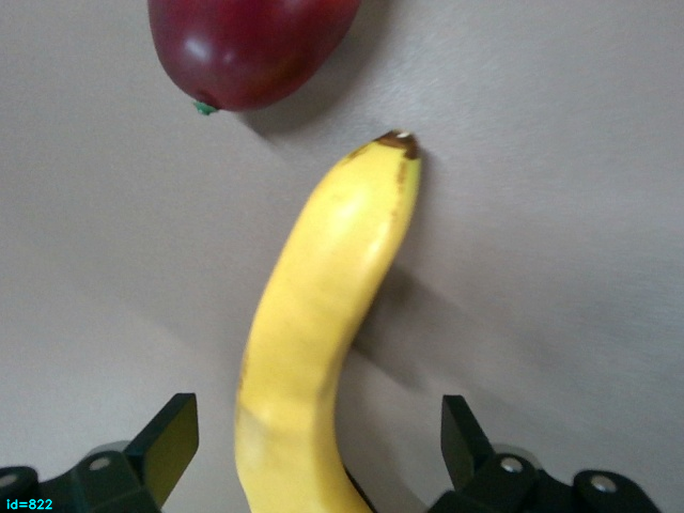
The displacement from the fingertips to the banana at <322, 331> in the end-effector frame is 0.3 centimetres right, 4.0 centimetres up and 2.1 centimetres back.
